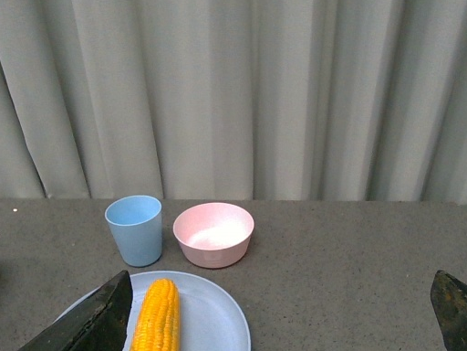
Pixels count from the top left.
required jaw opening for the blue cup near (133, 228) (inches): 2.7
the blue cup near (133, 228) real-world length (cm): 10.3
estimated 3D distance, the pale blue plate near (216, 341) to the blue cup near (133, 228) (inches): 7.2
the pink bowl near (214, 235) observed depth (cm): 58.6
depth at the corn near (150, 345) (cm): 35.0
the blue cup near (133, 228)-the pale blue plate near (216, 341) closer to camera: pale blue plate
